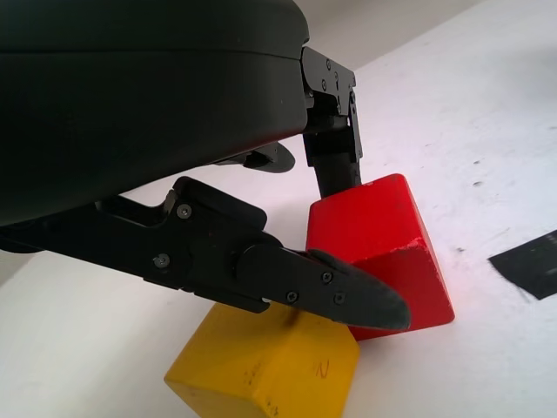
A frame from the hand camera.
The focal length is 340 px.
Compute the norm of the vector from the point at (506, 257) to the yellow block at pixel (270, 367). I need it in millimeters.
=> 119
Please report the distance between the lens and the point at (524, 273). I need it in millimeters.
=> 143
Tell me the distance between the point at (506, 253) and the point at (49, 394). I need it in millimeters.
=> 287
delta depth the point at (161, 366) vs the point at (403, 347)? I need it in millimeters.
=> 57
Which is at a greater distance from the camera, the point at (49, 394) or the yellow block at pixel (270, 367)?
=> point at (49, 394)
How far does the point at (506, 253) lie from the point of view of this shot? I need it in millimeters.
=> 154
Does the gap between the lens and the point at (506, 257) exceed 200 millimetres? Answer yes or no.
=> no
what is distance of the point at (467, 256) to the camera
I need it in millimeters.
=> 163
